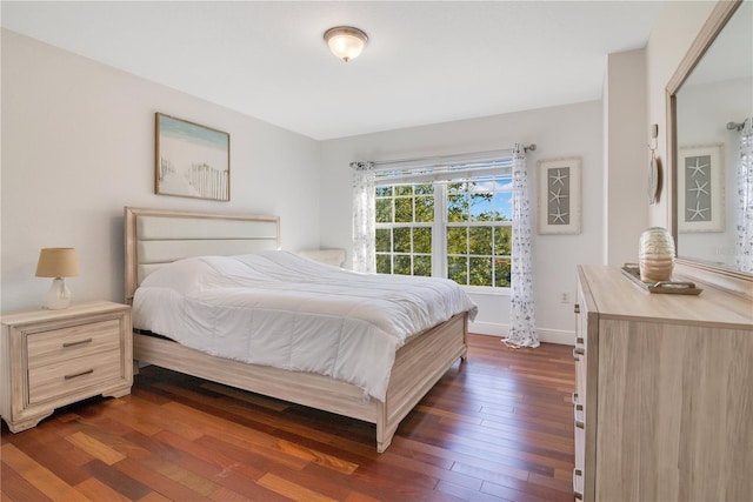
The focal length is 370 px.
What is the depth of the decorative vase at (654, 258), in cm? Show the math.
Endpoints: (656, 227), (656, 283)
Physical span ~ 19.9 cm
Apparent span = 283 - 227 = 56 px
Distance from the camera = focal length * physical span / apparent span = 370 * 19.9 / 56 = 131.5 cm
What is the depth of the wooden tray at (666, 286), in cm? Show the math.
Endpoints: (621, 267), (701, 293)
Physical span ~ 26.4 cm
Apparent span = sqrt((701 - 621)**2 + (293 - 267)**2) = 84 px
Distance from the camera = focal length * physical span / apparent span = 370 * 26.4 / 84 = 116.3 cm
